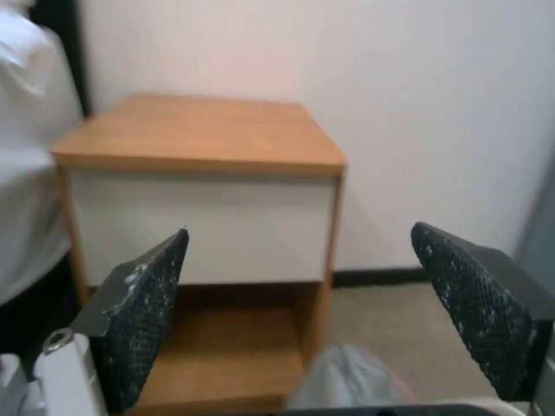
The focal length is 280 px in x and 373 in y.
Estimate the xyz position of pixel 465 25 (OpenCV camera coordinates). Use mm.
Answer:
(475, -356, 702)

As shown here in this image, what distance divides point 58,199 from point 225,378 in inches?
15.42

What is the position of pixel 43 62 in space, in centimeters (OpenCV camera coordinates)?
(-36.0, -17.4, 42.6)

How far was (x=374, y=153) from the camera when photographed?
79.3 cm

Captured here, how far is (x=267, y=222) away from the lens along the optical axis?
0.443 meters

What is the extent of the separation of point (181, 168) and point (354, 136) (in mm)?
528

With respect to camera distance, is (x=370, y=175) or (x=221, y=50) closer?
(x=221, y=50)

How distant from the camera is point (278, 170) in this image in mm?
404

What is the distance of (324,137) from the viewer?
50.3cm

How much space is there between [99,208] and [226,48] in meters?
0.398

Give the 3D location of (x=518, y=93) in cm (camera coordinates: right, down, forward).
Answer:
(68.8, -25.5, 79.3)

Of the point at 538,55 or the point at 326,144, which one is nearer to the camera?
the point at 326,144

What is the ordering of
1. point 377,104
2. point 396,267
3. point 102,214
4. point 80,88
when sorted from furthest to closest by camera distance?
1. point 396,267
2. point 377,104
3. point 80,88
4. point 102,214

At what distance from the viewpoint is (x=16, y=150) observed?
38.0 cm

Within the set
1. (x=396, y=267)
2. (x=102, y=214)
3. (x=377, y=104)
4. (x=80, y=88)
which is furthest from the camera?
(x=396, y=267)

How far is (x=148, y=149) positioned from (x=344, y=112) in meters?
0.518

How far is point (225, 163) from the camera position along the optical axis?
1.280 feet

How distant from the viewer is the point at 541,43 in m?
0.747

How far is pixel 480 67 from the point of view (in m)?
0.748

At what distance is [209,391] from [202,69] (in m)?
0.528

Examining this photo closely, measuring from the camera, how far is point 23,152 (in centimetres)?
39.0

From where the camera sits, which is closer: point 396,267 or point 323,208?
point 323,208
